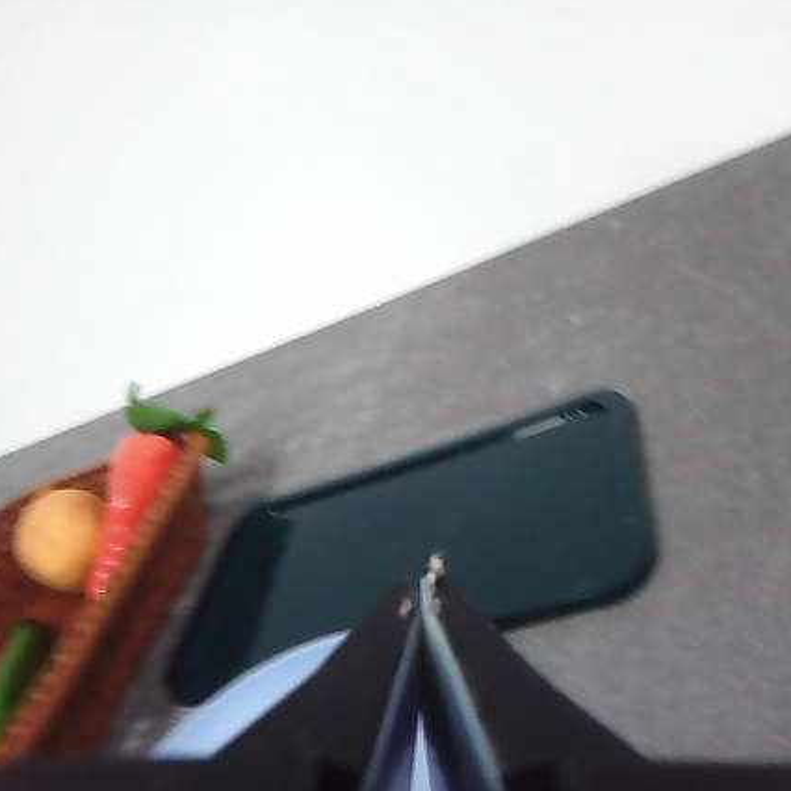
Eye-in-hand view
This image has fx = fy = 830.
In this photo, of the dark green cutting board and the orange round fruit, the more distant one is the orange round fruit.
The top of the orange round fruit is 3 in above the tabletop.
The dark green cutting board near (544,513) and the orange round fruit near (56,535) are 12 in apart.
